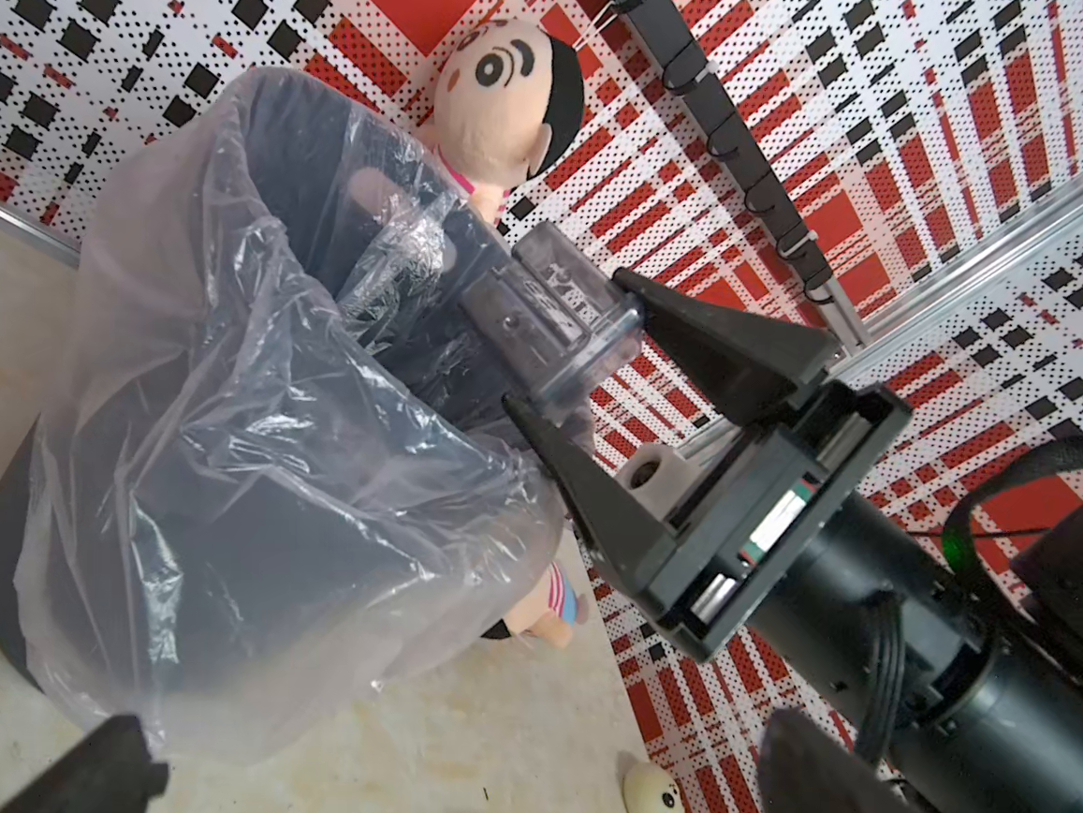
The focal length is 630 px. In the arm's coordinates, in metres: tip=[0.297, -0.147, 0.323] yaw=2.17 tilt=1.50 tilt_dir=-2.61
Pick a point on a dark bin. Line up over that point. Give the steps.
Dark bin: at (283, 435)
Spot straight below the gripper: below the picture
Gap right in the picture ≈ -0.021 m
Gap up in the picture ≈ 0.103 m
Picture right, in the arm's axes = (cos(yaw), sin(yaw)) = (cos(2.17), sin(2.17)) = (-0.564, 0.826)
Picture up, in the arm's axes = (-sin(yaw), cos(yaw)) = (-0.826, -0.564)
Move = gap right × picture right + gap up × picture up = -0.021 × (-0.564, 0.826) + 0.103 × (-0.826, -0.564) = (-0.073, -0.075) m
Target = tip + move = (0.297, -0.147) + (-0.073, -0.075) = (0.224, -0.222) m
Distance to move = √((-0.073)² + (-0.075)²) = 0.105 m
Lined up already (within 0.02 m)? 0.105 ≥ 0.02, so no
